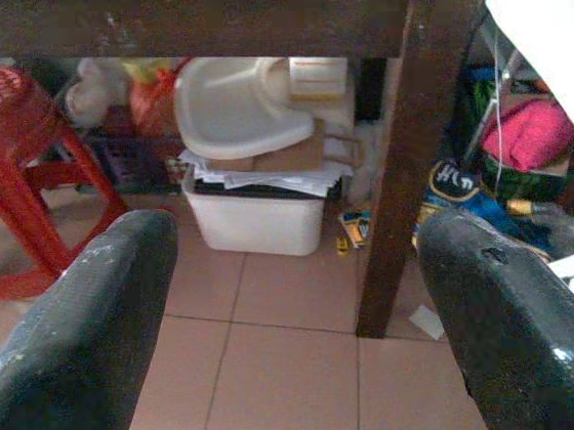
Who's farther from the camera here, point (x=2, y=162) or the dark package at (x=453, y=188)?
My answer is the dark package at (x=453, y=188).
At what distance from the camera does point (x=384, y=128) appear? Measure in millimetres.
535 mm.
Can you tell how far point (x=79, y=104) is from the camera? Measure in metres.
1.023 m or so.
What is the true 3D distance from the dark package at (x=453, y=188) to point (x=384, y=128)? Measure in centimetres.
Roughly 40.7 cm.
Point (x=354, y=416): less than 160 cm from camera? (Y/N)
Y
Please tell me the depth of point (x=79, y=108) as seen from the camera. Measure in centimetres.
Estimated at 102.8 cm.
